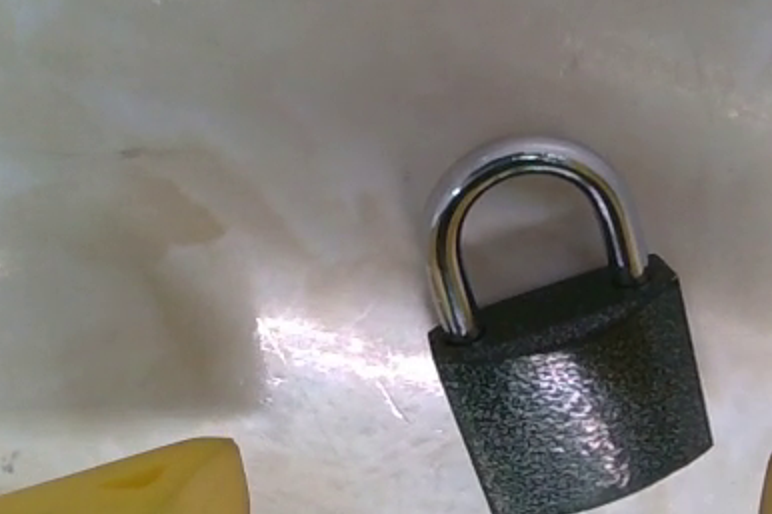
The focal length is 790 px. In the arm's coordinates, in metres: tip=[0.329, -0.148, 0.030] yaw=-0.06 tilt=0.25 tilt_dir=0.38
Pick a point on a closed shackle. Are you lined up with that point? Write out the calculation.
Closed shackle: pixel (523, 177)
Going straight down, the gripper lands at: (492, 443)
Gap right in the picture ~ 0.006 m
Gap up in the picture ~ 0.032 m
Picture right, in the arm's axes = (cos(yaw), sin(yaw)) = (cos(-0.06), sin(-0.06)) = (0.998, -0.060)
Picture up, in the arm's axes = (-sin(yaw), cos(yaw)) = (0.060, 0.998)
Move = gap right * picture right + gap up * picture up = 0.006 * (0.998, -0.060) + 0.032 * (0.060, 0.998) = (0.008, 0.032) m
Goal = tip + move = (0.329, -0.148) + (0.008, 0.032) = (0.337, -0.116) m
Length of the move = sqrt(0.008**2 + 0.032**2) = 0.033 m
Lined up (within 0.02 m)? 0.033 >= 0.02, so no
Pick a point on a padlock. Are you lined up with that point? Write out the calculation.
Padlock: pixel (571, 389)
Going straight down, the gripper lands at: (492, 443)
Gap right in the picture ~ 0.010 m
Gap up in the picture ~ 0.008 m
Picture right, in the arm's axes = (cos(yaw), sin(yaw)) = (cos(-0.06), sin(-0.06)) = (0.998, -0.060)
Picture up, in the arm's axes = (-sin(yaw), cos(yaw)) = (0.060, 0.998)
Move = gap right * picture right + gap up * picture up = 0.010 * (0.998, -0.060) + 0.008 * (0.060, 0.998) = (0.010, 0.007) m
Goal = tip + move = (0.329, -0.148) + (0.010, 0.007) = (0.339, -0.141) m
Length of the move = sqrt(0.010**2 + 0.007**2) = 0.012 m
Lined up (within 0.02 m)? 0.012 < 0.02, so yes
